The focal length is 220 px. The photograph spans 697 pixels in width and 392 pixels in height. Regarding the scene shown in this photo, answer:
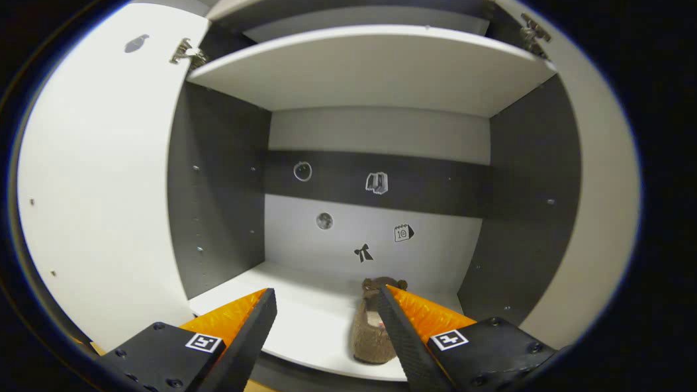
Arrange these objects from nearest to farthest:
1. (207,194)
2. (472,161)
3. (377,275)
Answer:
(207,194) → (472,161) → (377,275)

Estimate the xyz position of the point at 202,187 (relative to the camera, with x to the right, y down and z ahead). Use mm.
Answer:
(-250, -17, 298)

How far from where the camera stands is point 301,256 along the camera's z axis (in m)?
0.477

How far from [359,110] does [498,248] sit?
40.8 centimetres

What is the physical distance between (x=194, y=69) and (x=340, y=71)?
0.246 m

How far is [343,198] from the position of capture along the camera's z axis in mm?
440

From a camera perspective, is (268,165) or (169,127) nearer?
(169,127)

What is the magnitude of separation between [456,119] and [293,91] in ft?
1.084

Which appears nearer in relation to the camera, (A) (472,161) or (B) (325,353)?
(B) (325,353)

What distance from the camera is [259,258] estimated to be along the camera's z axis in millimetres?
484

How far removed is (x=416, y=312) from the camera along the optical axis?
100mm

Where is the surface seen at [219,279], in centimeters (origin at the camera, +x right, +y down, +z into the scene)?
(-26.1, 19.8, 34.2)

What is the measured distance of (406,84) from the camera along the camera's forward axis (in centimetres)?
28.6

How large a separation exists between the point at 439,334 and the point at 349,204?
37.1 cm

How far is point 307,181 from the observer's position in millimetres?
458

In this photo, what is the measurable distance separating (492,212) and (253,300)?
0.399m

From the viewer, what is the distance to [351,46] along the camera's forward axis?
190 millimetres

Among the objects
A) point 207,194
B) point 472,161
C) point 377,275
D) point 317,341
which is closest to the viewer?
point 317,341

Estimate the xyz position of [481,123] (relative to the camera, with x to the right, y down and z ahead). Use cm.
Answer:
(28.5, -17.1, 35.5)

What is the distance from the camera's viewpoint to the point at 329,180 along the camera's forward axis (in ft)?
1.462

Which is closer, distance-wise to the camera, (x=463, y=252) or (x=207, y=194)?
(x=207, y=194)

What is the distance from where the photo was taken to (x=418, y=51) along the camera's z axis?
18.4cm

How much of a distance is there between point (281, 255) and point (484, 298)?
0.469m
